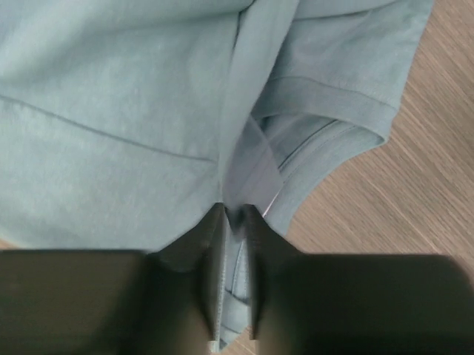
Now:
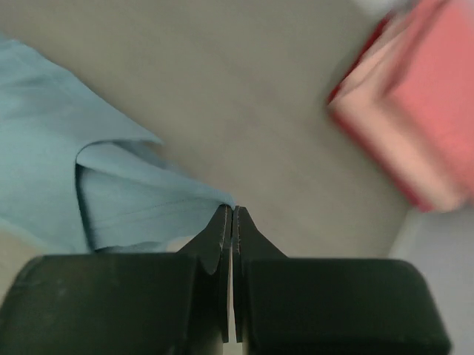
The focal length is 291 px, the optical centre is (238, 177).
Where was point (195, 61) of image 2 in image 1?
out of view
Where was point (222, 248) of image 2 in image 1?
on the gripper
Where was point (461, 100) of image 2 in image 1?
out of view
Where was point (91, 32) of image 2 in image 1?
out of view
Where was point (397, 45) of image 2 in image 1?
out of view
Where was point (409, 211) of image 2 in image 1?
out of view
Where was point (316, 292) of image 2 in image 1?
on the gripper
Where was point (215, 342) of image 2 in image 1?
on the gripper
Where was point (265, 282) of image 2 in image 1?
on the gripper
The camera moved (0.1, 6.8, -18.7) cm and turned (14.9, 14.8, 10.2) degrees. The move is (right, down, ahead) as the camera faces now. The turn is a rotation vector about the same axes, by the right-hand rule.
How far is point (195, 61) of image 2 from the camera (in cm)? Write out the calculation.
Same point in image 1: out of view, so can't triangulate
Depth ≈ 38.7 cm
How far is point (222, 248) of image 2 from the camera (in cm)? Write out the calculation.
Same point in image 1: it moves with the camera, so can't triangulate
Depth ≈ 8.8 cm
